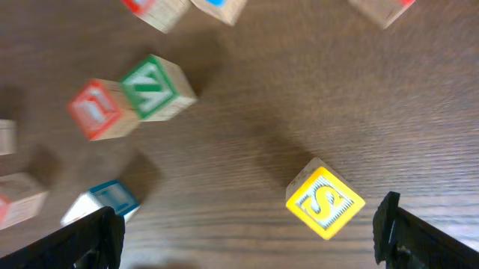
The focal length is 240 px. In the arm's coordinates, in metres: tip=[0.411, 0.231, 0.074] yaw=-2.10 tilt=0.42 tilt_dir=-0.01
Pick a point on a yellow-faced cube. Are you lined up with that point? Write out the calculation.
Yellow-faced cube: pixel (323, 202)
Spot straight below the gripper: (261, 177)
Gap right in the picture ~ 0.038 m
Gap up in the picture ~ -0.005 m
Picture right, in the arm's axes = (cos(yaw), sin(yaw)) = (cos(-2.10), sin(-2.10)) = (-0.505, -0.863)
Picture up, in the arm's axes = (-sin(yaw), cos(yaw)) = (0.863, -0.505)
Move = gap right * picture right + gap up * picture up = 0.038 * (-0.505, -0.863) + (-0.005) * (0.863, -0.505) = (-0.024, -0.030) m
Goal = tip + move = (0.411, 0.231) + (-0.024, -0.030) = (0.387, 0.201) m
Distance to move = sqrt((-0.024)**2 + (-0.030)**2) = 0.038 m
Lined up (within 0.02 m)? 0.038 >= 0.02, so no
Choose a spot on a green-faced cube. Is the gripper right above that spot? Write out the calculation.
Green-faced cube: pixel (157, 88)
Spot straight below the gripper: (261, 177)
Gap right in the picture ~ -0.060 m
Gap up in the picture ~ 0.059 m
Picture right, in the arm's axes = (cos(yaw), sin(yaw)) = (cos(-2.10), sin(-2.10)) = (-0.505, -0.863)
Picture up, in the arm's axes = (-sin(yaw), cos(yaw)) = (0.863, -0.505)
Move = gap right * picture right + gap up * picture up = -0.060 * (-0.505, -0.863) + 0.059 * (0.863, -0.505) = (0.081, 0.022) m
Goal = tip + move = (0.411, 0.231) + (0.081, 0.022) = (0.492, 0.253) m
Distance to move = sqrt(0.081**2 + 0.022**2) = 0.084 m
Lined up (within 0.02 m)? 0.084 >= 0.02, so no
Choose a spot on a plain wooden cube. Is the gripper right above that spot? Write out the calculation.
Plain wooden cube: pixel (24, 193)
Spot straight below the gripper: (261, 177)
Gap right in the picture ~ -0.192 m
Gap up in the picture ~ -0.021 m
Picture right, in the arm's axes = (cos(yaw), sin(yaw)) = (cos(-2.10), sin(-2.10)) = (-0.505, -0.863)
Picture up, in the arm's axes = (-sin(yaw), cos(yaw)) = (0.863, -0.505)
Move = gap right * picture right + gap up * picture up = -0.192 * (-0.505, -0.863) + (-0.021) * (0.863, -0.505) = (0.079, 0.176) m
Goal = tip + move = (0.411, 0.231) + (0.079, 0.176) = (0.490, 0.407) m
Distance to move = sqrt(0.079**2 + 0.176**2) = 0.193 m
Lined up (within 0.02 m)? 0.193 >= 0.02, so no
